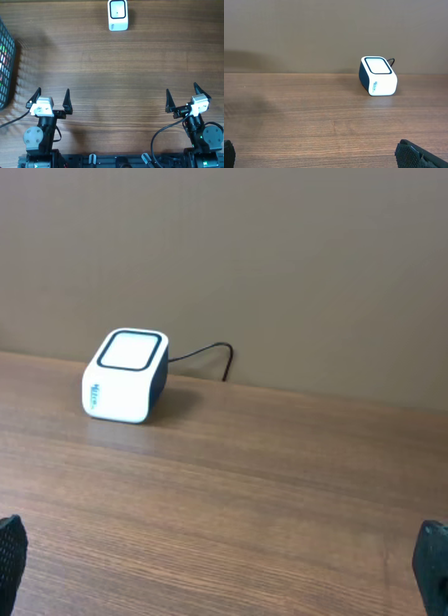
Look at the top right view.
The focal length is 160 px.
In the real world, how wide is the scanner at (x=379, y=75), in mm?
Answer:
116 millimetres
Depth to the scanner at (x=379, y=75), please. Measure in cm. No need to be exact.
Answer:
48 centimetres
